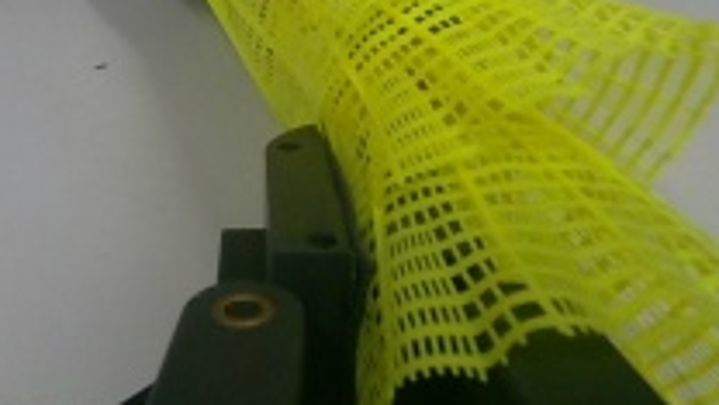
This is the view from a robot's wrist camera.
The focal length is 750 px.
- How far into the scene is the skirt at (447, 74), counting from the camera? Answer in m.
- 0.092 meters
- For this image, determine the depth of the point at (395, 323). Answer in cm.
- 7.5 centimeters
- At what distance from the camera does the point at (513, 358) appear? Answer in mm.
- 68 millimeters
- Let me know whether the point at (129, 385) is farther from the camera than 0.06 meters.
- Yes
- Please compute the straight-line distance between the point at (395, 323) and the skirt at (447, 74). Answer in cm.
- 3.3 centimeters
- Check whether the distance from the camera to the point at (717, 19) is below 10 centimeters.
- No
